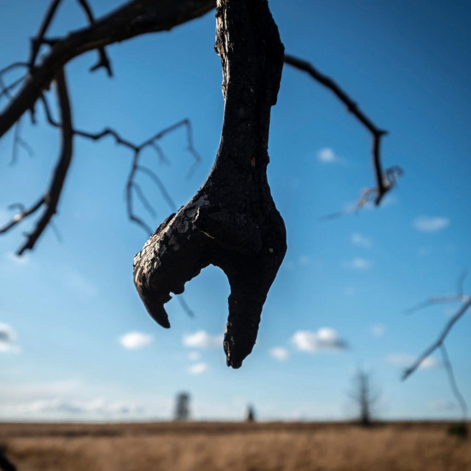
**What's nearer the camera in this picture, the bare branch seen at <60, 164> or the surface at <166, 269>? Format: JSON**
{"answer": "surface at <166, 269>"}

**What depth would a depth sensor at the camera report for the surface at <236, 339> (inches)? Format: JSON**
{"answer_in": 32.4}

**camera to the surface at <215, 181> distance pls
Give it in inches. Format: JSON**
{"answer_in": 31.8}

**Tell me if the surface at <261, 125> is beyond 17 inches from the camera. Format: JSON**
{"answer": true}

